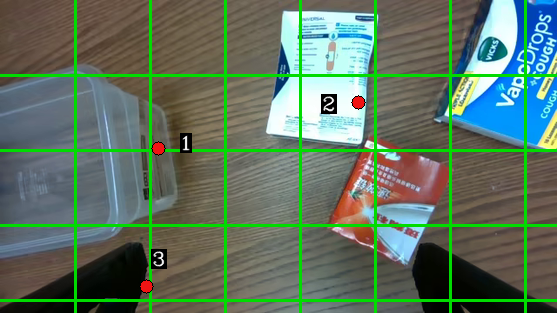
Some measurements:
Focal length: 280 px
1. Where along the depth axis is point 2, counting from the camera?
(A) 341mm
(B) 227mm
(B) 227mm
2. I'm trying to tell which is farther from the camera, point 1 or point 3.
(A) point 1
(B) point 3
(B) point 3
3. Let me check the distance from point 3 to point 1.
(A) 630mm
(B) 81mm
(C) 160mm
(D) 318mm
(C) 160mm
